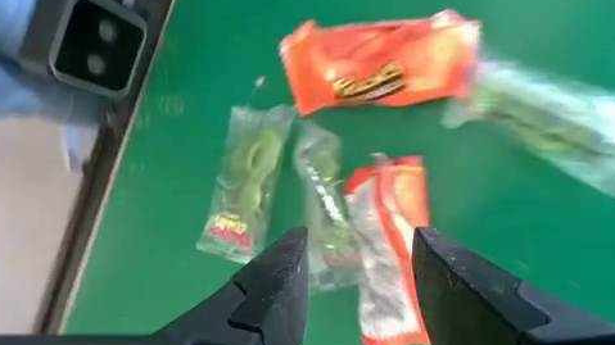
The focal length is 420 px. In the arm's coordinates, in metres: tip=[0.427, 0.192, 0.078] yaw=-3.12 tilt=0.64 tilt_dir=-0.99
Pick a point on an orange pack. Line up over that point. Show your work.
Orange pack: at (380, 66)
Going straight down, the gripper lands at: (419, 250)
Gap right in the image ≈ -0.009 m
Gap up in the image ≈ 0.076 m
Image right, in the arm's axes = (cos(yaw), sin(yaw)) = (cos(-3.12), sin(-3.12)) = (-1.000, -0.022)
Image up, in the arm's axes = (-sin(yaw), cos(yaw)) = (0.022, -1.000)
Move = gap right * image right + gap up * image up = -0.009 * (-1.000, -0.022) + 0.076 * (0.022, -1.000) = (0.011, -0.076) m
New position = tip + move = (0.427, 0.192) + (0.011, -0.076) = (0.438, 0.116) m
Distance to move = sqrt(0.011^2 + (-0.076)^2) = 0.077 m
Lined up before the move (within 0.02 m)? 0.077 >= 0.02, so no
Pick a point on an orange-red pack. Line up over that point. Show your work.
Orange-red pack: at (388, 259)
Going straight down, the gripper lands at: (419, 250)
Gap right in the image ≈ -0.009 m
Gap up in the image ≈ -0.004 m
Image right, in the arm's axes = (cos(yaw), sin(yaw)) = (cos(-3.12), sin(-3.12)) = (-1.000, -0.022)
Image up, in the arm's axes = (-sin(yaw), cos(yaw)) = (0.022, -1.000)
Move = gap right * image right + gap up * image up = -0.009 * (-1.000, -0.022) + (-0.004) * (0.022, -1.000) = (0.009, 0.004) m
New position = tip + move = (0.427, 0.192) + (0.009, 0.004) = (0.436, 0.196) m
Distance to move = sqrt(0.009^2 + 0.004^2) = 0.010 m
Lined up before the move (within 0.02 m)? 0.010 < 0.02, so yes
